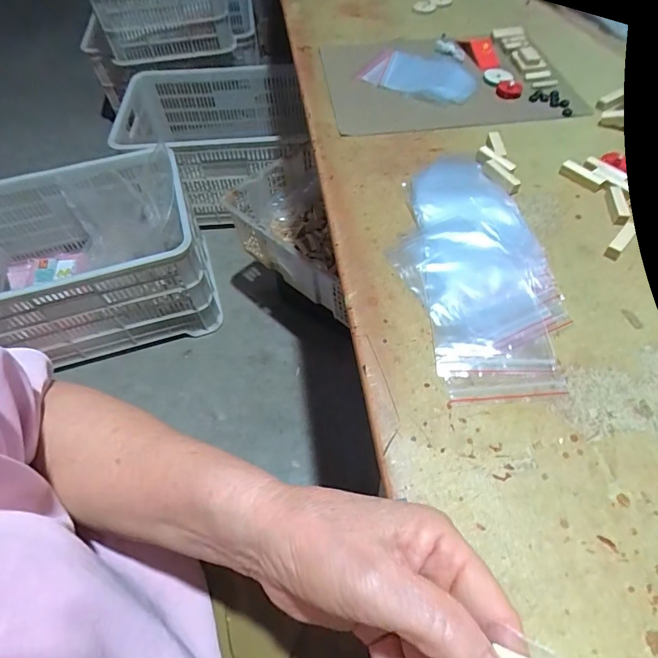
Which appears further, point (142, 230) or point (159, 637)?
point (142, 230)

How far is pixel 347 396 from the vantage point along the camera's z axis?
109.8 cm

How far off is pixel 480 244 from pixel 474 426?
0.530 ft

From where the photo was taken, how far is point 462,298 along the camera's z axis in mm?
342

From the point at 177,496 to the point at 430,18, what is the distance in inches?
29.50

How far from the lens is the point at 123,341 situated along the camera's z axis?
117.8cm

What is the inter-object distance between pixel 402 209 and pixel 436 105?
0.635ft

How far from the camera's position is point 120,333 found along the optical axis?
45.44 inches

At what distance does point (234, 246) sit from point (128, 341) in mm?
490

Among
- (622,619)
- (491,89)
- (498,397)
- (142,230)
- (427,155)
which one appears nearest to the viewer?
(622,619)

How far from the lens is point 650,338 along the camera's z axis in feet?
1.042

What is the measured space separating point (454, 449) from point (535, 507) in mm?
54

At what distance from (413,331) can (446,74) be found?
40.0 centimetres

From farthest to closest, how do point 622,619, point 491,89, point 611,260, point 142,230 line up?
point 142,230
point 491,89
point 611,260
point 622,619

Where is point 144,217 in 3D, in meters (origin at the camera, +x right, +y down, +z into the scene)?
(-0.475, -0.288, 1.119)

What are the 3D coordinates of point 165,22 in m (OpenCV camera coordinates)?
(-0.632, -1.180, 1.678)

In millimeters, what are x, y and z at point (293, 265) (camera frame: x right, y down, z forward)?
(-84, -147, 1013)

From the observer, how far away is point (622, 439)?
0.911 ft

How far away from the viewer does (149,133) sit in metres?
1.717

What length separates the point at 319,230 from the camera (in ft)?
3.562

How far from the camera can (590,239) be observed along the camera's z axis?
14.86 inches

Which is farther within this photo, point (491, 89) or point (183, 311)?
point (183, 311)

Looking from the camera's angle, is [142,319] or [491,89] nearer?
[491,89]
